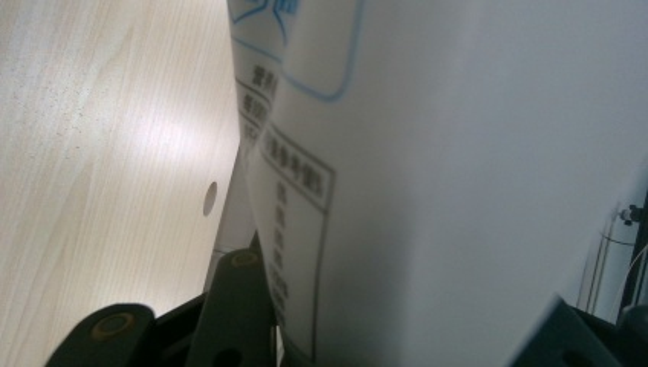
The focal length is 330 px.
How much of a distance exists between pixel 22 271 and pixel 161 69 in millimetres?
153

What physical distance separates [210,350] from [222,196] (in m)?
0.443

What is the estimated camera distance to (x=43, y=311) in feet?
0.585

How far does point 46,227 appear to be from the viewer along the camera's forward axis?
167mm

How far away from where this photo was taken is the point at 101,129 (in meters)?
0.191

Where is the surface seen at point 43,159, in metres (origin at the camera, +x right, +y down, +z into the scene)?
(-0.132, -0.012, 0.156)

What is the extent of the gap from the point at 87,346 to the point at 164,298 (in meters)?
0.325

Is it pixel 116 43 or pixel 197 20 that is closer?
pixel 116 43

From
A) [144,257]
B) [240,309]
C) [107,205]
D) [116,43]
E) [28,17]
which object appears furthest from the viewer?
[144,257]

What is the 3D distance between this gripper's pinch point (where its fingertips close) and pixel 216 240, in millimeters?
437

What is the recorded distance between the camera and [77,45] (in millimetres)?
160

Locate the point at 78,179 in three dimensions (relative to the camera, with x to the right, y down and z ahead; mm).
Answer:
(-135, -3, 181)

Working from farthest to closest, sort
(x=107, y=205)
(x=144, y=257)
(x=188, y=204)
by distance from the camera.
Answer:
(x=188, y=204), (x=144, y=257), (x=107, y=205)

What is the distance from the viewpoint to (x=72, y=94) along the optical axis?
16.4cm

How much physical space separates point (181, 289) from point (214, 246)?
11.8cm

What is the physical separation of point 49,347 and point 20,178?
0.361 feet

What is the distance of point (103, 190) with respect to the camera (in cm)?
20.6

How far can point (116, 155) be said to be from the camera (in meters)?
0.211

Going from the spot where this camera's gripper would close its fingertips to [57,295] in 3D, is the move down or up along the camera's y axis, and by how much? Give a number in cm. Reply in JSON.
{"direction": "down", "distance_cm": 5.5}

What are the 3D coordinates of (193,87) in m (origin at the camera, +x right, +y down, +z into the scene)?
(-0.119, -0.089, 0.303)

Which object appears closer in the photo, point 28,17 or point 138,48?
point 28,17

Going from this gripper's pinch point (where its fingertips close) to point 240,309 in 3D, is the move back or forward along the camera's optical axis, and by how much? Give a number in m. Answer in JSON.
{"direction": "back", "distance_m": 0.043}

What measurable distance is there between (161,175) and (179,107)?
6.0cm

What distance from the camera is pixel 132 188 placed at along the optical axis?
238mm

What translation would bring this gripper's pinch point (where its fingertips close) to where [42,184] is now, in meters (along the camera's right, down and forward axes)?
(-0.144, -0.008, 0.046)

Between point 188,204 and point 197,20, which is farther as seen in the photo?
point 188,204

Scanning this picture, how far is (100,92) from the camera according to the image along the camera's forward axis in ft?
0.601
